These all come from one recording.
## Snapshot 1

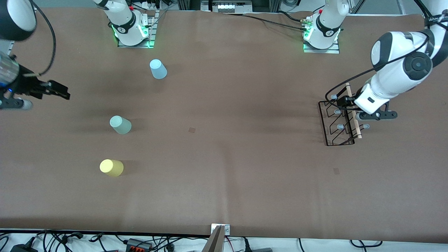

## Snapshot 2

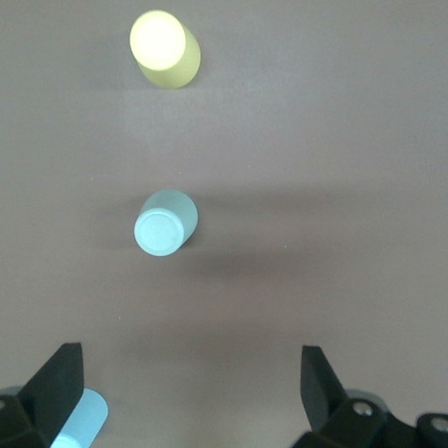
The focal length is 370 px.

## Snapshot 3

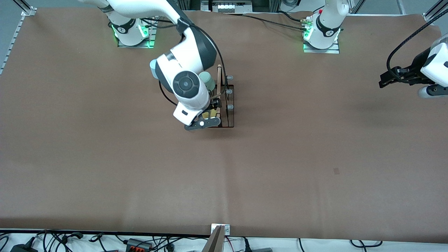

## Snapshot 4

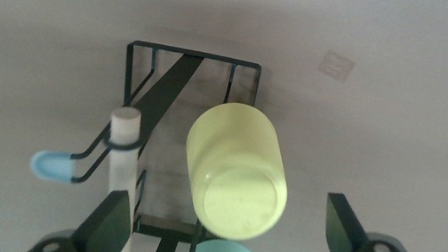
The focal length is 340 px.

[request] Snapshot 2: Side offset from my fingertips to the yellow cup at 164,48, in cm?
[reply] Left 4.3 cm.
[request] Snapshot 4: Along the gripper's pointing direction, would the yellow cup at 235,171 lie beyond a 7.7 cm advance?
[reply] No.
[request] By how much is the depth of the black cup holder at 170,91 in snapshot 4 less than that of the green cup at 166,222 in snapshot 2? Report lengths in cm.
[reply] 17.2 cm.
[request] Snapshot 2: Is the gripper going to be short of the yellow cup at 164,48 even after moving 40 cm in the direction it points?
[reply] No.
